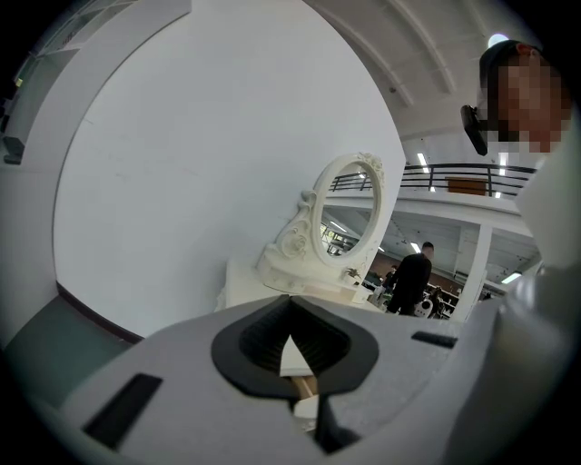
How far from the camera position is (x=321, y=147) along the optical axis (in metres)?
0.60

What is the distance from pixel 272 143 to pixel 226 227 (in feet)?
1.28

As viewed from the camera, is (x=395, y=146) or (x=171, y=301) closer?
(x=171, y=301)

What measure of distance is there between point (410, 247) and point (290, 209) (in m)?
5.27

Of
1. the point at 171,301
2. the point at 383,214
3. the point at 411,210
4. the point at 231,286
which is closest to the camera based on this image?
the point at 231,286

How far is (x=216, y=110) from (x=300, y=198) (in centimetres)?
50.9

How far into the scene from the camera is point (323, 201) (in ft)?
1.98

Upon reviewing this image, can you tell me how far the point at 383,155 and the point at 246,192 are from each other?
969mm

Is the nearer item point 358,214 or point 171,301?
point 171,301

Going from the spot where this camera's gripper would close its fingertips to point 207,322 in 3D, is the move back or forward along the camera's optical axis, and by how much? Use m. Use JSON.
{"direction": "back", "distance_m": 0.048}

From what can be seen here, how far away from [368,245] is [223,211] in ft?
2.77

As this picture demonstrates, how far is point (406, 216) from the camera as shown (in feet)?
8.48

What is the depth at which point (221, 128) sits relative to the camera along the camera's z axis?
1.360ft

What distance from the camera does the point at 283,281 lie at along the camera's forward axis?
470mm

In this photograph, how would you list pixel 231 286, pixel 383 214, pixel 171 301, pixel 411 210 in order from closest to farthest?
pixel 231 286, pixel 171 301, pixel 383 214, pixel 411 210

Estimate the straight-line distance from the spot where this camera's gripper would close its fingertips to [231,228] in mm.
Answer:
469

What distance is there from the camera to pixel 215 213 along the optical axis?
477 millimetres

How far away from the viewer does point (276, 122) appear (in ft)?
1.60

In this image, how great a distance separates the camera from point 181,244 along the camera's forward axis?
43.8 centimetres

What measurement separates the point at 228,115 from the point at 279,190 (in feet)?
1.20

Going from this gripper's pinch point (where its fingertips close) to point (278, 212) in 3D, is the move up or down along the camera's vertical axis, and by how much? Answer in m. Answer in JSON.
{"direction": "up", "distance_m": 0.120}

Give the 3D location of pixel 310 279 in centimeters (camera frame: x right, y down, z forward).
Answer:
(8.1, 20.4, 52.3)

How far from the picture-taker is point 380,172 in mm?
715

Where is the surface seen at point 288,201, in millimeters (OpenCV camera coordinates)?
(-6, -120, 588)

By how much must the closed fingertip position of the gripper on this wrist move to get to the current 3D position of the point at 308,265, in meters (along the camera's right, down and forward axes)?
(0.083, 0.129, 0.541)

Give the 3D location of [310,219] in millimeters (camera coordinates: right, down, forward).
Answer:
(95, -41, 602)

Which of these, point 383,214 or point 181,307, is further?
point 383,214
